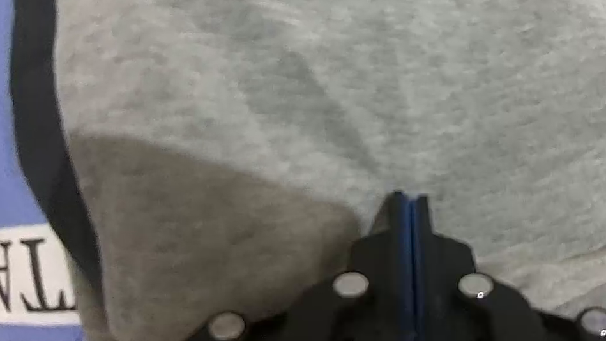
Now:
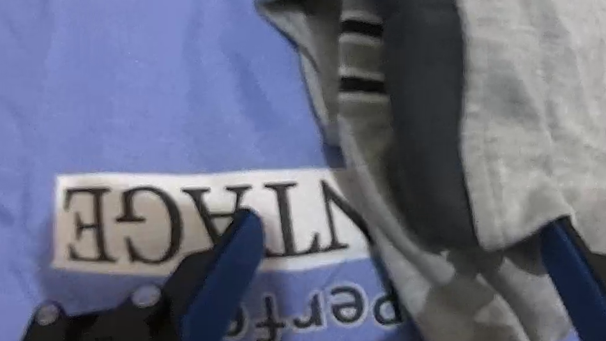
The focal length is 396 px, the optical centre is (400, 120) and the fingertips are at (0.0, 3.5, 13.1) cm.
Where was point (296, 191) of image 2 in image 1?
[44, 247]
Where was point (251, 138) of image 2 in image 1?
[14, 195]
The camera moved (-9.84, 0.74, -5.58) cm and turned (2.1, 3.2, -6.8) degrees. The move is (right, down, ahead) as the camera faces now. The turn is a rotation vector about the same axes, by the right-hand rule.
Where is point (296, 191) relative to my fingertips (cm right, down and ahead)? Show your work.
In image 1: (44, 247)
Lens distortion: too large to triangulate
Depth ~ 13.8 cm
Right of the camera = (x - centre x) * depth / focal length = (296 - 400) * 13.8 / 396 = -3.6 cm
Down from the camera = (y - centre y) * depth / focal length = (191 - 120) * 13.8 / 396 = 2.5 cm
From the fingertips = (right, down, depth) - fingertips = (-3.6, 2.5, 13.8) - (0.0, 3.5, 13.1) = (-3.6, -1.0, 0.7) cm
Between the fingers? maybe
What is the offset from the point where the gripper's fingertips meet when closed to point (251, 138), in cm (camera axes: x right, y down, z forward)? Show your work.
In image 1: (14, 195)
Lens distortion: too large to triangulate
Depth ~ 13.9 cm
Right of the camera ~ -5.5 cm
Down from the camera ~ 0.7 cm
From the fingertips = (right, down, depth) - fingertips = (-5.5, 0.7, 13.9) - (0.0, 3.5, 13.1) = (-5.5, -2.8, 0.8) cm
Between the fingers? no
